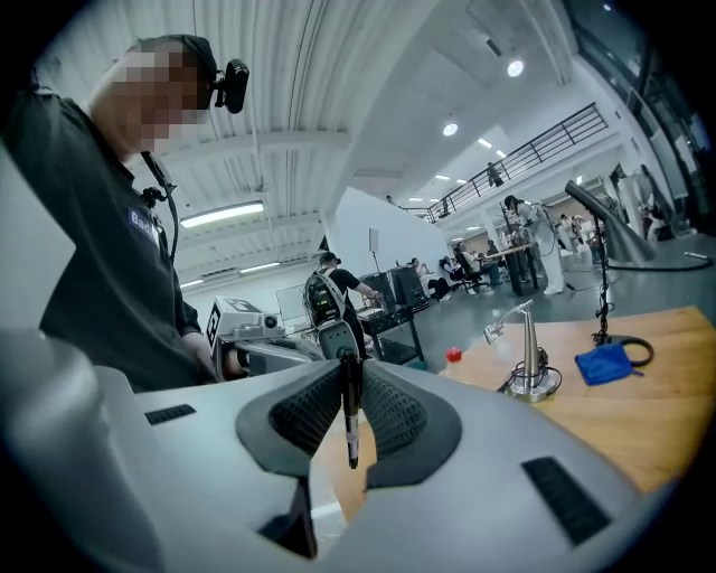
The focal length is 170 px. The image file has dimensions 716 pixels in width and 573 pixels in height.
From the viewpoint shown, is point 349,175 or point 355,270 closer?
point 349,175

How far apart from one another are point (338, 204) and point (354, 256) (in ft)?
3.236

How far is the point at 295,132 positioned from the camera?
1.328m

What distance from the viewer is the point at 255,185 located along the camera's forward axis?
6.287 feet

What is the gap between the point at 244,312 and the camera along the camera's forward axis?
7.91 inches

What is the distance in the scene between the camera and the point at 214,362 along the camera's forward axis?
17.0 cm

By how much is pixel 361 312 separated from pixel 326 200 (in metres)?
1.952

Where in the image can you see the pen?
(350, 422)

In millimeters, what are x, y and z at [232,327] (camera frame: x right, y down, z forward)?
(-157, 56, 183)

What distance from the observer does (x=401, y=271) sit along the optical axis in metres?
3.434

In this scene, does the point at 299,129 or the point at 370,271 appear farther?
the point at 370,271

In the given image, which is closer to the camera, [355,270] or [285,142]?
[285,142]

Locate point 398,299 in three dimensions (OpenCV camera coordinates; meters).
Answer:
(0.896, 0.342, 3.463)

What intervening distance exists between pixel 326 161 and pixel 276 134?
2.634 feet

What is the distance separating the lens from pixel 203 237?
2.496 metres

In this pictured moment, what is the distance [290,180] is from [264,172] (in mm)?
402

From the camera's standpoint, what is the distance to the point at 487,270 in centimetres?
313.5

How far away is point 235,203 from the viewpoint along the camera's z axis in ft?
6.858
